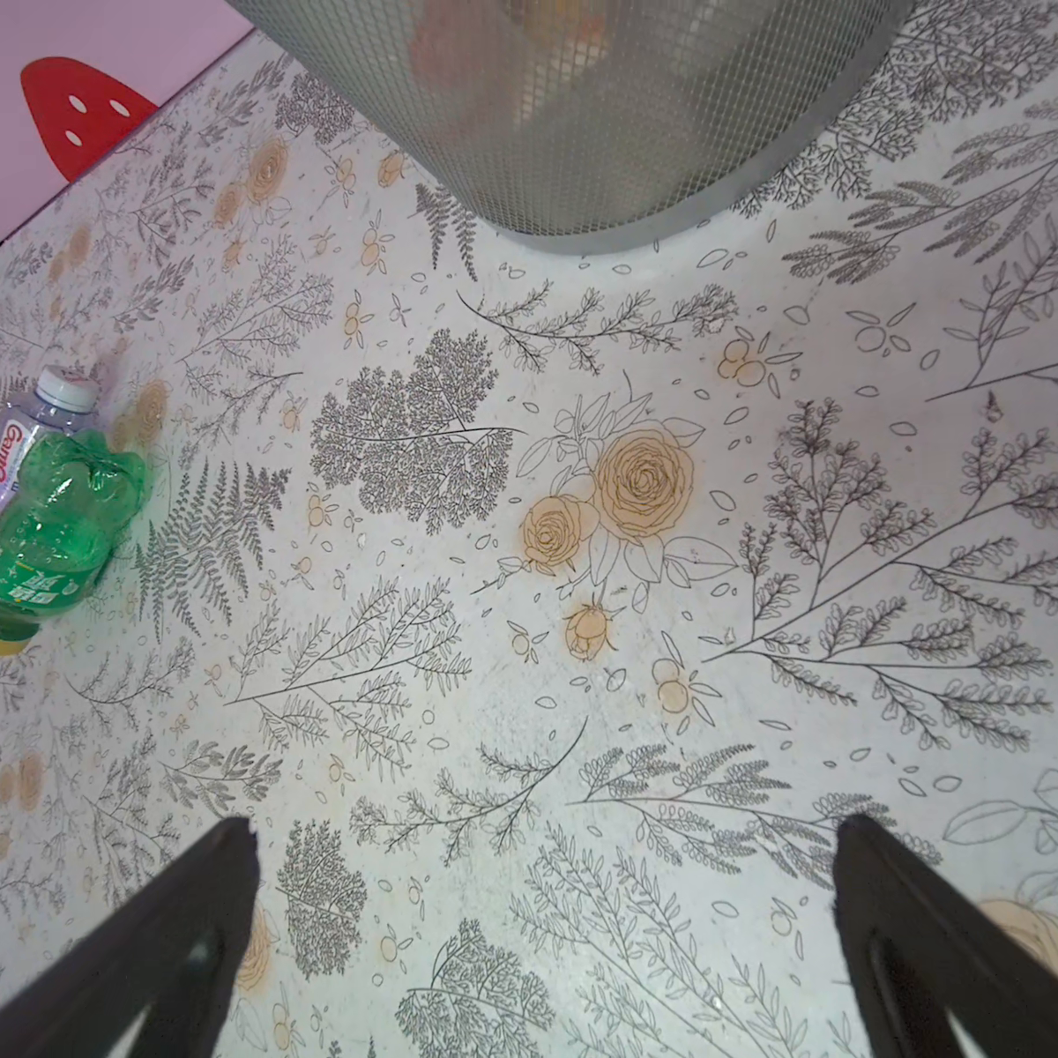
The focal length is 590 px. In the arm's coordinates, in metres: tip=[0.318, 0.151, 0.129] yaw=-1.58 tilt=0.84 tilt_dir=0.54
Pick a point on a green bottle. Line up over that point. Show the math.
Green bottle: pixel (64, 519)
Going straight down, the gripper lands at: (724, 752)
Offset right in the image: about -0.380 m
Offset up in the image: about 0.109 m
Image right, in the arm's axes = (cos(yaw), sin(yaw)) = (cos(-1.58), sin(-1.58)) = (-0.009, -1.000)
Image up, in the arm's axes = (-sin(yaw), cos(yaw)) = (1.000, -0.009)
Move = offset right * image right + offset up * image up = -0.380 * (-0.009, -1.000) + 0.109 * (1.000, -0.009) = (0.112, 0.379) m
Target = tip + move = (0.318, 0.151) + (0.112, 0.379) = (0.430, 0.530) m
Distance to move = sqrt(0.112^2 + 0.379^2) = 0.395 m
Lined up before the move (within 0.02 m)? 0.395 >= 0.02, so no
